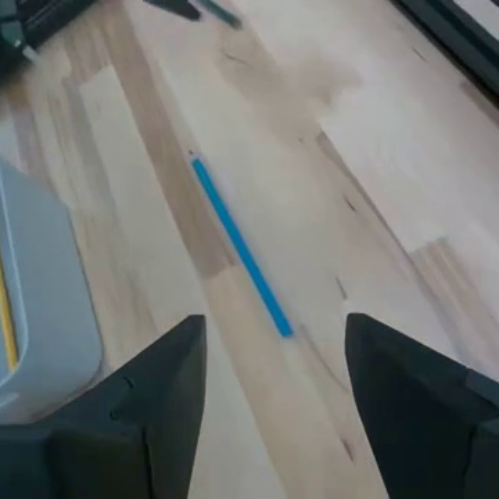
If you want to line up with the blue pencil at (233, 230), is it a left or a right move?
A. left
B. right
A
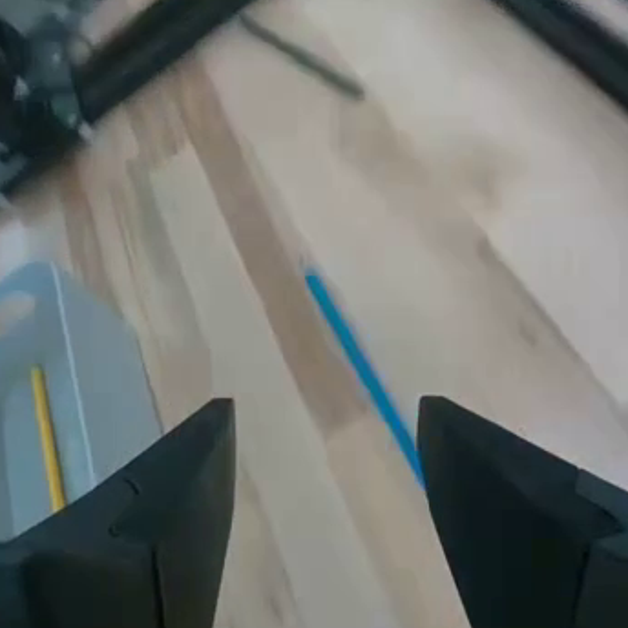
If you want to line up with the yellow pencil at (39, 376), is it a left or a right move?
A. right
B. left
B
